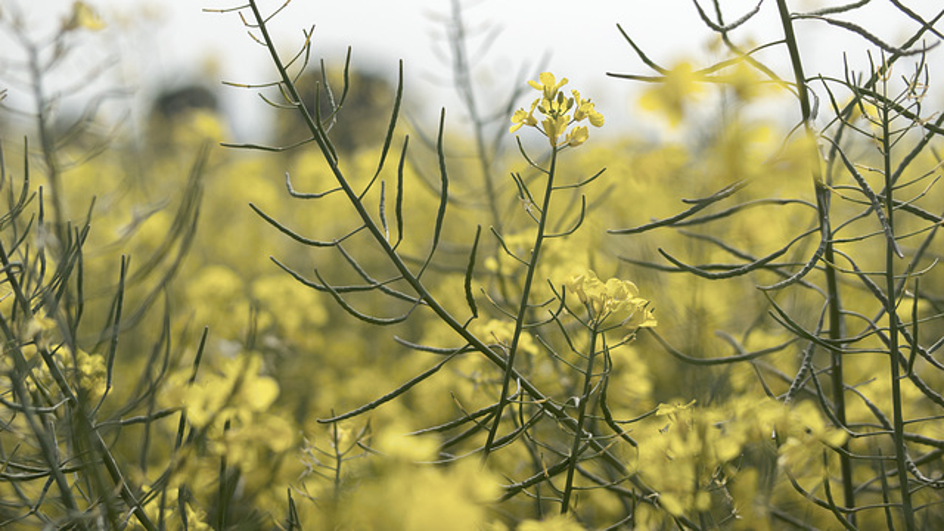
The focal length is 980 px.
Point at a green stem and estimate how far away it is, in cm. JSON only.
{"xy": [524, 303], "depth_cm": 48.1}
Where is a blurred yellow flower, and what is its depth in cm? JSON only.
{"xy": [673, 92], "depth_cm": 62.1}
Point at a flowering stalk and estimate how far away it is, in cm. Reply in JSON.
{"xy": [553, 134], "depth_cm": 51.2}
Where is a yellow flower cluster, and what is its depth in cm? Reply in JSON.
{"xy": [558, 112], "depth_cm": 51.5}
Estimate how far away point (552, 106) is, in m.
0.517
